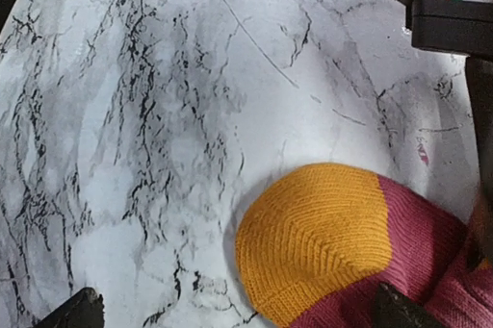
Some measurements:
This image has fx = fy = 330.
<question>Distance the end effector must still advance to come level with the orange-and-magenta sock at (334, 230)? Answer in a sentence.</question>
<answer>The remaining forward travel before the fingers are even with the orange-and-magenta sock at (334, 230) is 0.5 inches.</answer>
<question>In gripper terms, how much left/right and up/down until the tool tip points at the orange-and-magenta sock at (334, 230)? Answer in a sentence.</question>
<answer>Pointing the fingers straight at the orange-and-magenta sock at (334, 230) calls for a shift of 1.2 inches right and 0.9 inches up.</answer>
